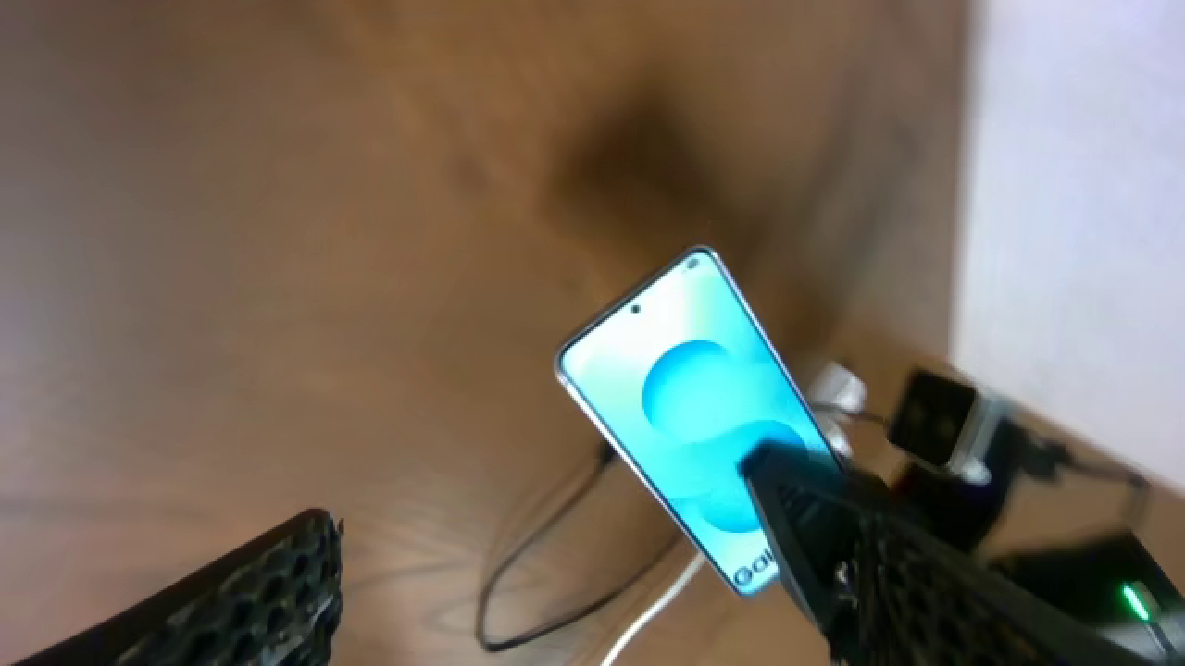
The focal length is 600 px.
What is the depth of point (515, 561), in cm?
43.7
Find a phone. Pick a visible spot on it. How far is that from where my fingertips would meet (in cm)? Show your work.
Where the fingertips would meet: pixel (591, 546), depth ≈ 9.5 cm
Phone: pixel (673, 372), depth ≈ 21.8 cm
Forward = object depth - fingertip depth = 21.8 - 9.5 = 12.3 cm
Right of the fingertips ≈ 2.8 cm
Down from the fingertips ≈ -2.0 cm
Distance = sqrt(forward^2 + right^2 + down^2) = sqrt(12.3^2 + 2.8^2 + (-2.0)^2) = 12.8 cm
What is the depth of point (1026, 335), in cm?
77.0
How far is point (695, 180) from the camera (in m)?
0.337
